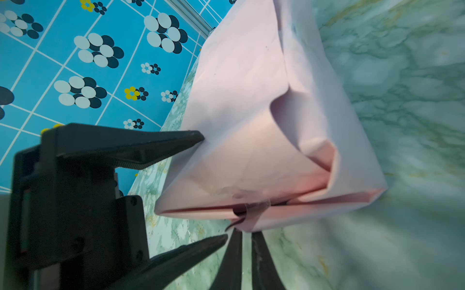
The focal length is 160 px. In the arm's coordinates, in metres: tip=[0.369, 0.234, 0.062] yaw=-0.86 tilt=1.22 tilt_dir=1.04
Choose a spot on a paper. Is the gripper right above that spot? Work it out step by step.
Paper: pixel (278, 85)
Going straight down, the gripper lands at: (289, 240)
Error right in the image ≈ 0.052 m (as if seen from straight overhead; perspective puts the point's pixel left of the landing spot)
Error up in the image ≈ 0.049 m
Image right, in the arm's axes = (cos(yaw), sin(yaw)) = (cos(-0.86), sin(-0.86)) = (0.652, -0.758)
Image up, in the arm's axes = (-sin(yaw), cos(yaw)) = (0.758, 0.652)
Move = error right * image right + error up * image up = 0.052 * (0.652, -0.758) + 0.049 * (0.758, 0.652) = (0.071, -0.007) m
Target = tip + move = (0.369, 0.234) + (0.071, -0.007) = (0.440, 0.227) m
Length of the move = sqrt(0.071^2 + (-0.007)^2) = 0.071 m
Lined up (within 0.02 m)? 0.071 >= 0.02, so no
